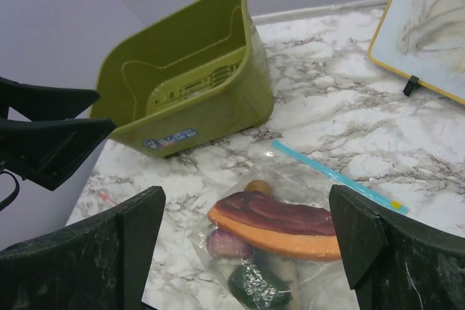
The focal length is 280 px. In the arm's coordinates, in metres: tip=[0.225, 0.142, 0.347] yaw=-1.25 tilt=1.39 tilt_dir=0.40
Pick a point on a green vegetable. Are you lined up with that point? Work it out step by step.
Green vegetable: pixel (257, 287)
Where the gripper would land if lowered vertically: (345, 264)
Gap right in the image ≈ -0.112 m
Gap up in the image ≈ -0.031 m
Image right, in the arm's axes = (cos(yaw), sin(yaw)) = (cos(-1.25), sin(-1.25)) = (0.315, -0.949)
Image up, in the arm's axes = (-sin(yaw), cos(yaw)) = (0.949, 0.315)
Move = gap right * image right + gap up * image up = -0.112 * (0.315, -0.949) + (-0.031) * (0.949, 0.315) = (-0.065, 0.097) m
Target = tip + move = (0.225, 0.142) + (-0.065, 0.097) = (0.160, 0.239) m
Distance to move = sqrt((-0.065)^2 + 0.097^2) = 0.117 m
Lined up (within 0.02 m)? 0.117 >= 0.02, so no
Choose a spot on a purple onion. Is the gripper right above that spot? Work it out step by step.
Purple onion: pixel (227, 247)
Where the gripper would land if lowered vertically: (345, 264)
Gap right in the image ≈ -0.165 m
Gap up in the image ≈ 0.029 m
Image right, in the arm's axes = (cos(yaw), sin(yaw)) = (cos(-1.25), sin(-1.25)) = (0.315, -0.949)
Image up, in the arm's axes = (-sin(yaw), cos(yaw)) = (0.949, 0.315)
Move = gap right * image right + gap up * image up = -0.165 * (0.315, -0.949) + 0.029 * (0.949, 0.315) = (-0.024, 0.166) m
Target = tip + move = (0.225, 0.142) + (-0.024, 0.166) = (0.201, 0.308) m
Distance to move = sqrt((-0.024)^2 + 0.166^2) = 0.168 m
Lined up (within 0.02 m)? 0.168 >= 0.02, so no
